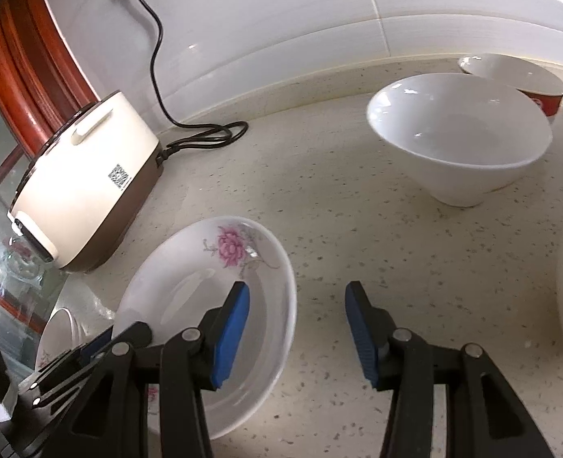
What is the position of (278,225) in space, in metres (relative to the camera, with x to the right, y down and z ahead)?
(-0.002, -0.003, 0.187)

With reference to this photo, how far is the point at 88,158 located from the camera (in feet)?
0.754

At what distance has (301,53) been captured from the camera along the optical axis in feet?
0.870

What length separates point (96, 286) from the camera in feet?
0.853

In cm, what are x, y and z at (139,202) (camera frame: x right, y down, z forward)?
(-20.4, -3.7, 31.7)

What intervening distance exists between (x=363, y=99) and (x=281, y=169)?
0.143 meters

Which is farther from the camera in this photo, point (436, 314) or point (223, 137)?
point (223, 137)

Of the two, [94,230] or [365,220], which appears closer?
[365,220]

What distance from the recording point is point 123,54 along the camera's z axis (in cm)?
30.0

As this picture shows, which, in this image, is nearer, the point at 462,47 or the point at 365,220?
the point at 365,220

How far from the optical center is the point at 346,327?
118 millimetres

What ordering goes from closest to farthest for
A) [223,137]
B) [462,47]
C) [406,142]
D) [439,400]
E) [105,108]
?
1. [439,400]
2. [406,142]
3. [462,47]
4. [105,108]
5. [223,137]

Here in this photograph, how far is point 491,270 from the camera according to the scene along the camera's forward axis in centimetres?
9.4

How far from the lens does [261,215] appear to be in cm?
20.2

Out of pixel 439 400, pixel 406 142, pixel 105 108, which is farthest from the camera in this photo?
pixel 105 108

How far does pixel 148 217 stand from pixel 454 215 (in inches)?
12.99

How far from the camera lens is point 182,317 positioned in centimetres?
17.4

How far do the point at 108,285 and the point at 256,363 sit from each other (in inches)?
8.88

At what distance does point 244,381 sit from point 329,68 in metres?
0.340

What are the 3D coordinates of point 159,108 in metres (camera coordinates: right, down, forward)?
(-0.228, -0.220, 0.386)

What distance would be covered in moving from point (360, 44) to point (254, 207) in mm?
238

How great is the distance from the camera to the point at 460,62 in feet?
0.445

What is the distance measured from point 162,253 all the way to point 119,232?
137 millimetres
